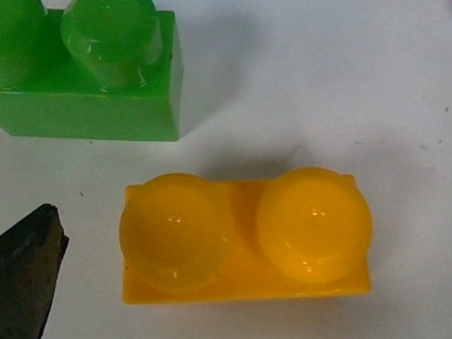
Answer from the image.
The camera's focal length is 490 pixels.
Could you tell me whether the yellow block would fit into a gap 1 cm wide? Nope.
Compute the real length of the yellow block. 6 cm.
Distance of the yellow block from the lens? 12 cm.
